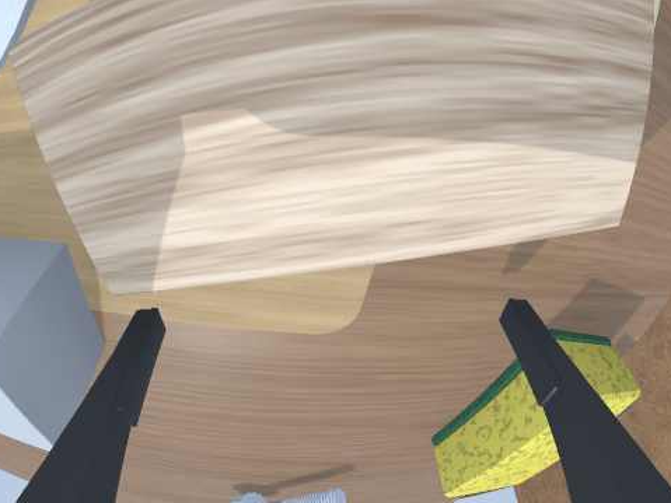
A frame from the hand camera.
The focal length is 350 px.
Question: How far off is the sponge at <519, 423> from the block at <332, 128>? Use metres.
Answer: 0.151 m

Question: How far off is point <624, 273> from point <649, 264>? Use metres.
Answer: 0.021 m

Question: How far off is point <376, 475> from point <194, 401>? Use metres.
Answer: 0.160 m

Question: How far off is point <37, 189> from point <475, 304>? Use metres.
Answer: 0.150 m

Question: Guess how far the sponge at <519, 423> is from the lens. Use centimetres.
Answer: 13.1 cm

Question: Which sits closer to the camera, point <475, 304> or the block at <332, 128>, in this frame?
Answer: the block at <332, 128>

